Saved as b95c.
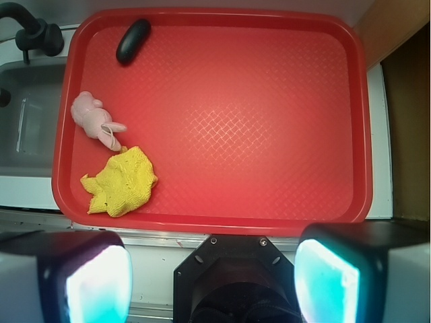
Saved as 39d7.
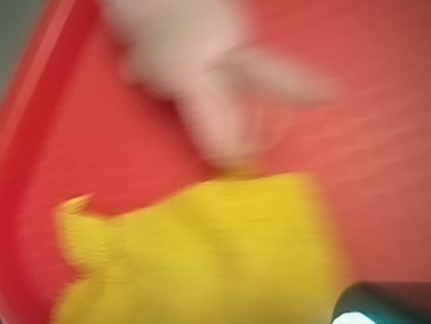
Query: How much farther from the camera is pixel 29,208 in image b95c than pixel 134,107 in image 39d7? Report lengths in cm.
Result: 12.7 centimeters
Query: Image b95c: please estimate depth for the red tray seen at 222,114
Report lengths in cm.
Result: ~30.9 centimeters
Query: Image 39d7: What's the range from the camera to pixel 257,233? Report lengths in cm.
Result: ~16.9 centimeters
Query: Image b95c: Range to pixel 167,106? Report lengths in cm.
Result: ~31.2 centimeters
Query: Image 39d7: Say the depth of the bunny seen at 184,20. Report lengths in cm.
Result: ~18.3 centimeters
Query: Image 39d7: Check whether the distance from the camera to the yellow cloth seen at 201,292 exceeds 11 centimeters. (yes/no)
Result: yes
